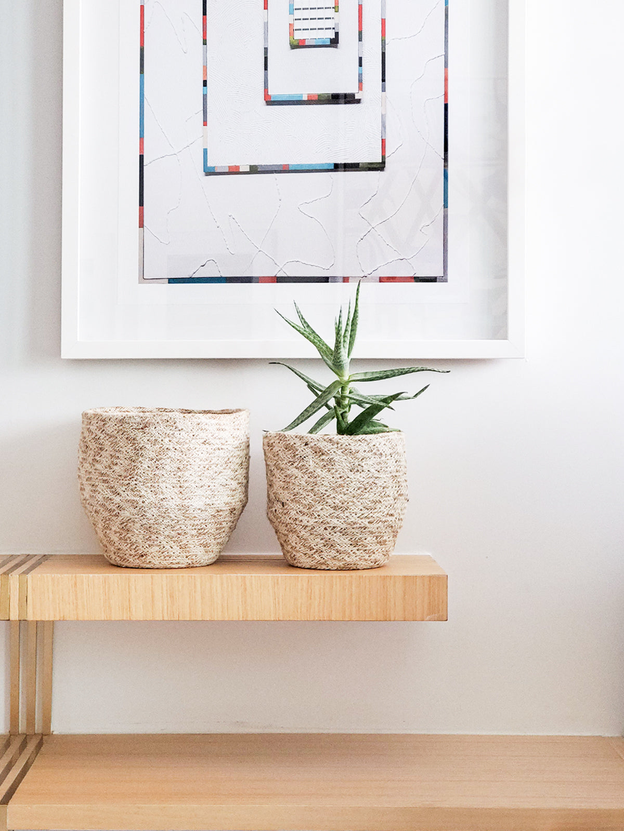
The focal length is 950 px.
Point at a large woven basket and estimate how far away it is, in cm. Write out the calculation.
Location: (163, 482)
Endpoints: (80, 494), (248, 472)
Size in pixels = √((248 - 80)² + (494 - 472)²) = 169 px
Physical size ≈ 20.2 cm
Distance from the camera = focal length · physical size / size in pixels = 950 · 20.2 / 169 = 113.6 cm
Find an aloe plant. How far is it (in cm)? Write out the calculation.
Location: (345, 380)
Endpoints: (295, 303), (370, 433)
Size in pixels = √((370 - 295)² + (433 - 303)²) = 150 px
Physical size ≈ 18.2 cm
Distance from the camera = focal length · physical size / size in pixels = 950 · 18.2 / 150 = 115.3 cm
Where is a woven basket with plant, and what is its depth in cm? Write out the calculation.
Location: (339, 467)
Endpoints: (334, 567), (359, 285)
Size in pixels = √((359 - 334)² + (567 - 285)²) = 283 px
Physical size ≈ 33.6 cm
Distance from the camera = focal length · physical size / size in pixels = 950 · 33.6 / 283 = 112.8 cm
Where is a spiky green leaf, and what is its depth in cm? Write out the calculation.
Location: (392, 373)
Endpoints: (349, 377), (449, 370)
Size in pixels = √((449 - 349)² + (377 - 370)²) = 100 px
Physical size ≈ 12.2 cm
Distance from the camera = focal length · physical size / size in pixels = 950 · 12.2 / 100 = 115.9 cm
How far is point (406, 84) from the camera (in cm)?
127.3
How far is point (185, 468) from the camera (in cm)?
112.1
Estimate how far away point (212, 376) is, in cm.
129.2
